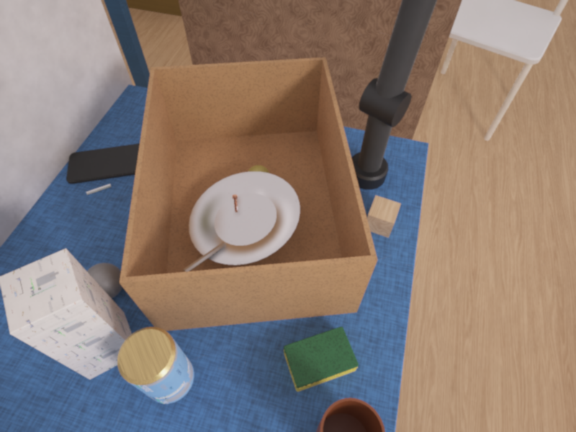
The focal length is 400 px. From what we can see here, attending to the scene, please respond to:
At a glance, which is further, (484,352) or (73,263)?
(484,352)

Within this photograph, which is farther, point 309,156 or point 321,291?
point 309,156

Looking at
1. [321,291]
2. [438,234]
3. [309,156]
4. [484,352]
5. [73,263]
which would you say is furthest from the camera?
[438,234]

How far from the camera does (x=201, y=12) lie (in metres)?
1.095

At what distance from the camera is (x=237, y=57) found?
1.180 meters

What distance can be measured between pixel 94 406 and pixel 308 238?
1.295ft

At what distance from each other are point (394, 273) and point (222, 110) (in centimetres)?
43.2

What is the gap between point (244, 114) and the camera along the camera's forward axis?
0.781 metres

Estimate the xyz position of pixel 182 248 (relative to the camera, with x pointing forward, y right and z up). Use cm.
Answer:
(67.7, -17.7, -5.4)

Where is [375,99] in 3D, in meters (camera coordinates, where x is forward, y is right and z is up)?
(0.605, 0.131, 0.176)

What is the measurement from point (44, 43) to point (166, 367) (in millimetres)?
575

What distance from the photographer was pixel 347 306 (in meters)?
0.592

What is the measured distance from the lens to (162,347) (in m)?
0.466

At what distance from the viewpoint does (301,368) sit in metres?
0.543

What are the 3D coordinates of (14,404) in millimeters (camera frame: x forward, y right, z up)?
(543, -368, -254)

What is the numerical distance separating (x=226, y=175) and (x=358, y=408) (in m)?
0.465

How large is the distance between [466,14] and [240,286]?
6.064ft

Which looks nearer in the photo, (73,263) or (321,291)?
(73,263)

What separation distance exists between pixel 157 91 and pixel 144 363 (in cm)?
45.0

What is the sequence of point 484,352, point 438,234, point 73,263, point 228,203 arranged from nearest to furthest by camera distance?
point 73,263, point 228,203, point 484,352, point 438,234

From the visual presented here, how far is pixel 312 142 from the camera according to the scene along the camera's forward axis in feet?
2.677

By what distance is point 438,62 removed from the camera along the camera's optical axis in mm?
1024

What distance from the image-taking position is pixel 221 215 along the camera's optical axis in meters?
0.687
